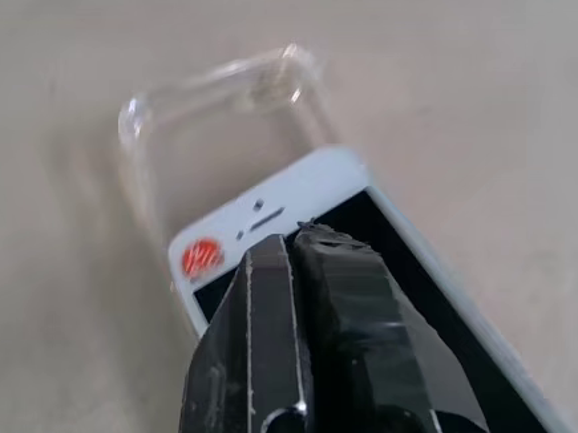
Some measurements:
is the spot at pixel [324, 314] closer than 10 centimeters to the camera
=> yes
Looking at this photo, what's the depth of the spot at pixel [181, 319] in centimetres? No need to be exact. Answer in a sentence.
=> The depth of the spot at pixel [181, 319] is 13 centimeters.
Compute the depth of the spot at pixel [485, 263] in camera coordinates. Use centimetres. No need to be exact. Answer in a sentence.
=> The camera sees the spot at pixel [485, 263] at a depth of 13 centimeters.
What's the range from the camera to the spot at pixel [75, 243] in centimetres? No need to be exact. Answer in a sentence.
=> The spot at pixel [75, 243] has a depth from the camera of 14 centimeters.
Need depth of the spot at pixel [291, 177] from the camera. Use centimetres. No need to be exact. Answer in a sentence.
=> Measured from the camera, the spot at pixel [291, 177] is 13 centimeters away.
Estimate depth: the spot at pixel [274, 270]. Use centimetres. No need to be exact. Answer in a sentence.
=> From where the picture was taken, the spot at pixel [274, 270] is about 8 centimeters away.
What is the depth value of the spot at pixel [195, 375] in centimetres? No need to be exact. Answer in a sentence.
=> The depth of the spot at pixel [195, 375] is 6 centimeters.
